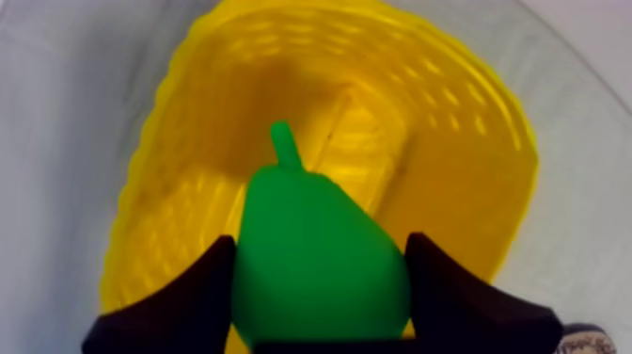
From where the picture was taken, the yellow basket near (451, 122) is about 8 in away.
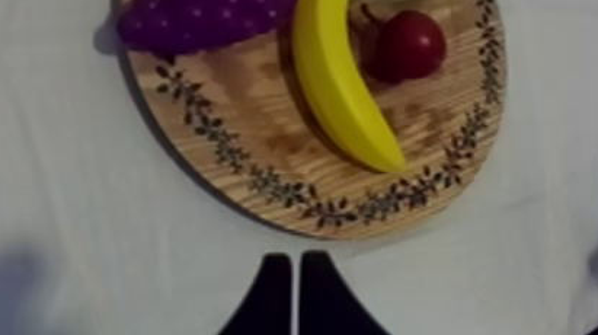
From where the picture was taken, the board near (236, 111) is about 15 in away.
